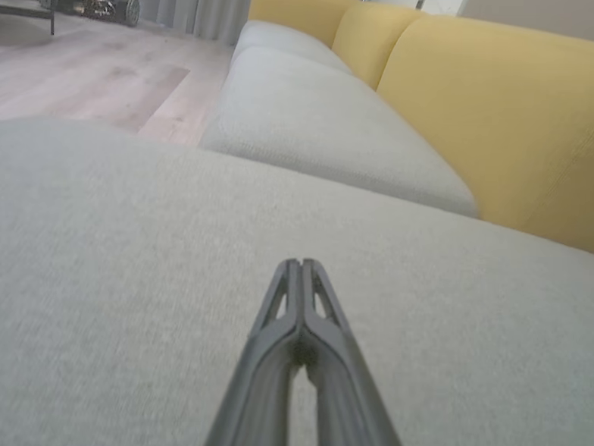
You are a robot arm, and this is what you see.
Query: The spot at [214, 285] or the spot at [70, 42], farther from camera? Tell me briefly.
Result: the spot at [70, 42]
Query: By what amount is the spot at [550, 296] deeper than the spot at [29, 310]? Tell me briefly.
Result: I'd say 17.5 cm.
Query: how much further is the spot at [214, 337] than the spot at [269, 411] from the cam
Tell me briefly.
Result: Estimated 16.1 cm.
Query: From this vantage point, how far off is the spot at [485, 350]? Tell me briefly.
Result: Approximately 28.0 cm.
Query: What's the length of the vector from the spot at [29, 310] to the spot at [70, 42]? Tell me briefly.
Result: About 238.7 cm.
